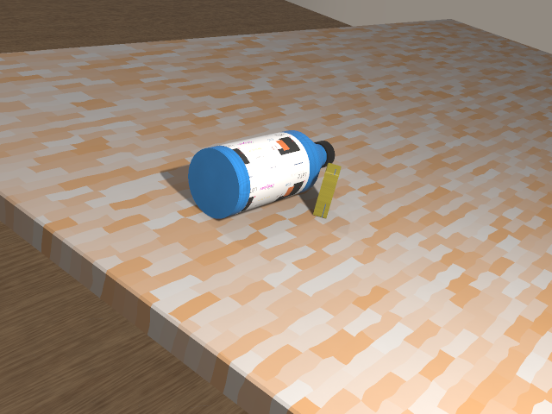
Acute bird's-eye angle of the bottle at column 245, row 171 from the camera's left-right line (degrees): 49
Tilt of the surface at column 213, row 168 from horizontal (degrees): 90
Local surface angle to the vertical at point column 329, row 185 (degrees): 0
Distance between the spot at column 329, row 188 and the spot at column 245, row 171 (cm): 10
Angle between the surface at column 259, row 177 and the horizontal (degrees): 63
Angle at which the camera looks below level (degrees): 27
